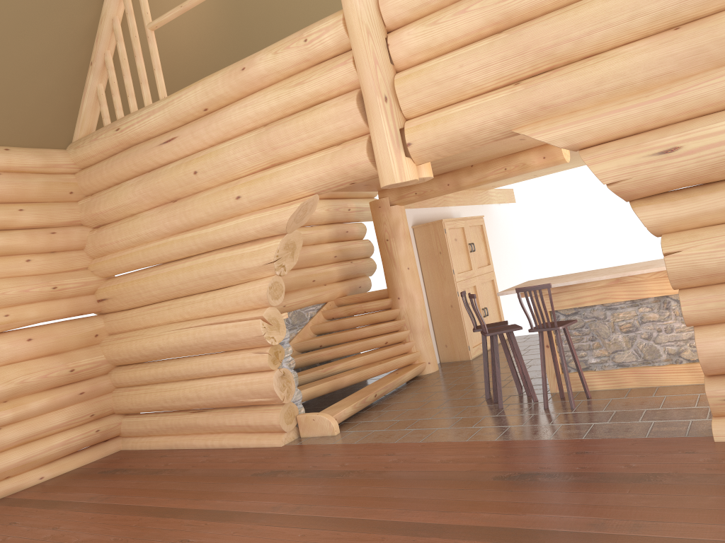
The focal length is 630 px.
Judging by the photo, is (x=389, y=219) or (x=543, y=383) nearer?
(x=543, y=383)

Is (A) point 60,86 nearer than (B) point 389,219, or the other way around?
(A) point 60,86

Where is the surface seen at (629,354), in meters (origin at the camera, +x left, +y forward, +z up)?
(-2.89, 6.81, -0.90)

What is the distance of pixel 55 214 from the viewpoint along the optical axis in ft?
28.4

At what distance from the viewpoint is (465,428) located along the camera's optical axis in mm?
6529

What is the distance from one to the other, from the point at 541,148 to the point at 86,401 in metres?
7.22

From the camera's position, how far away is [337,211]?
11.0 metres

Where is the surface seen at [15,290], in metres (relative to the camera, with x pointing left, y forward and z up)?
(4.45, 8.07, -0.24)

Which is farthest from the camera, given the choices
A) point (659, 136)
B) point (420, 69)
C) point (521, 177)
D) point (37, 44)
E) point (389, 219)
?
point (521, 177)

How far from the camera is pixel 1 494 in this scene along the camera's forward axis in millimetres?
7593

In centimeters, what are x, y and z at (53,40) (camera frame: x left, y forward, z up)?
(400, 812, 299)

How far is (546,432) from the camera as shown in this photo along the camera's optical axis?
19.2 ft

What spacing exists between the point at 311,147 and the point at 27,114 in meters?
4.28

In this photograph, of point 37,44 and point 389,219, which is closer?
point 37,44

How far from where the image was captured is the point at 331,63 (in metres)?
6.52

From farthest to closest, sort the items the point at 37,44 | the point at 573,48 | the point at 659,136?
the point at 37,44, the point at 573,48, the point at 659,136

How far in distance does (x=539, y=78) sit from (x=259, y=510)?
439 cm

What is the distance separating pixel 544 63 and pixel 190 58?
21.3ft

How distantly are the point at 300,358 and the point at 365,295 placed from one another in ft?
5.94

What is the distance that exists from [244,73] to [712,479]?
19.4 feet

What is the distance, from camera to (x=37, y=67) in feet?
26.7

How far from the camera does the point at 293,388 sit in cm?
754

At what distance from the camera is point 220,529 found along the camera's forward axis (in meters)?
5.08
